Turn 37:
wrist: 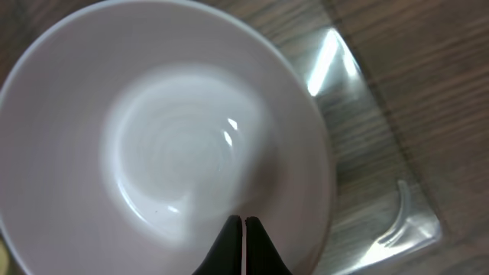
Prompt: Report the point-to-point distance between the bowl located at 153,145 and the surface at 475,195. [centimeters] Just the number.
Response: 17.4

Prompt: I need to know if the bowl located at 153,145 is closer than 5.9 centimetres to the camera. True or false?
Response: false

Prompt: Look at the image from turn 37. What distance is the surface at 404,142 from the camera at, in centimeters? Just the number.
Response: 12.9

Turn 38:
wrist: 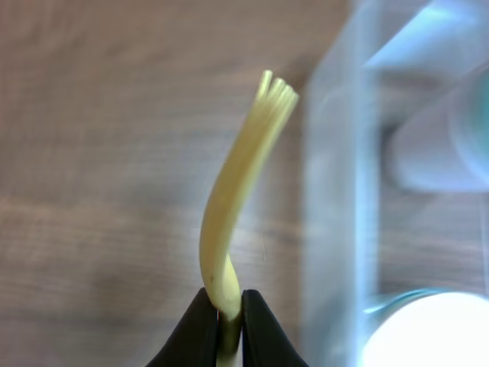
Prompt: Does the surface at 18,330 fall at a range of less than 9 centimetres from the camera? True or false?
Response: false

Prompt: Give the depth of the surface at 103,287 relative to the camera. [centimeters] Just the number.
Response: 21.6

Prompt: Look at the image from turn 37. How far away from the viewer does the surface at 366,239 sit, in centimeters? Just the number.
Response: 13.6

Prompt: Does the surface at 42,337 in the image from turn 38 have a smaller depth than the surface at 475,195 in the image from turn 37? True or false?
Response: false

